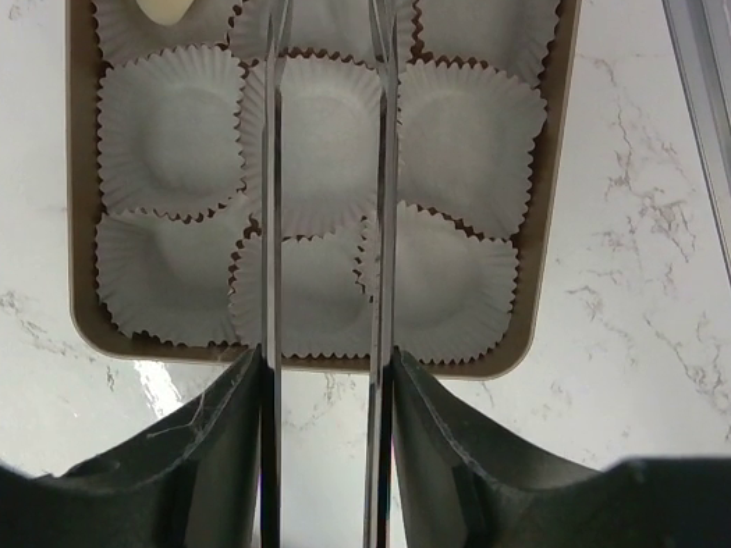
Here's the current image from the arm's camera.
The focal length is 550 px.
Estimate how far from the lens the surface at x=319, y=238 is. The camera is 23.6 centimetres from the surface at x=319, y=238.
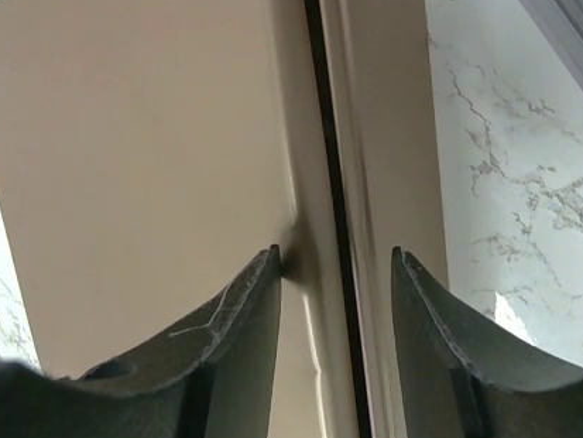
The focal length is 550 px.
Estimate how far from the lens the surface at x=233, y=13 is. The camera is 14.2 centimetres from the surface at x=233, y=13.
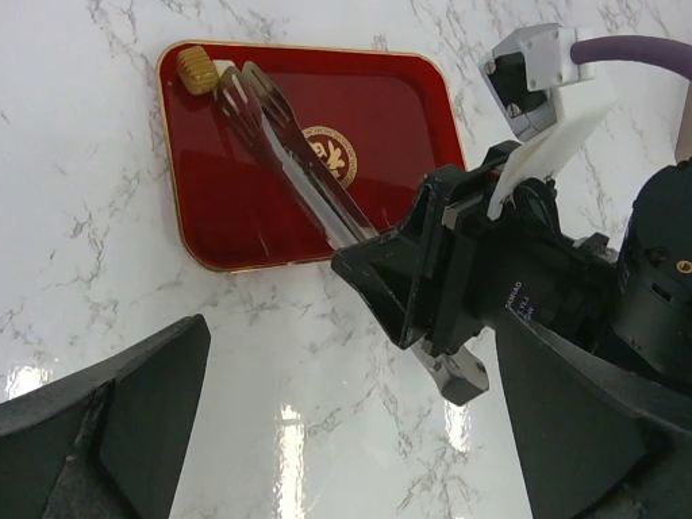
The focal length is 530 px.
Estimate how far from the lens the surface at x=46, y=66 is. The camera is 34.9 centimetres from the surface at x=46, y=66.
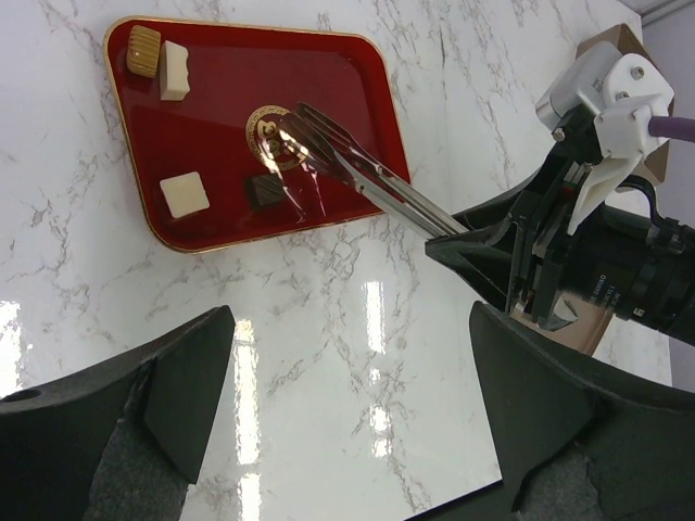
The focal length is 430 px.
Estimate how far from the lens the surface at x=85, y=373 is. The camera is 8.8 centimetres from the surface at x=85, y=373.
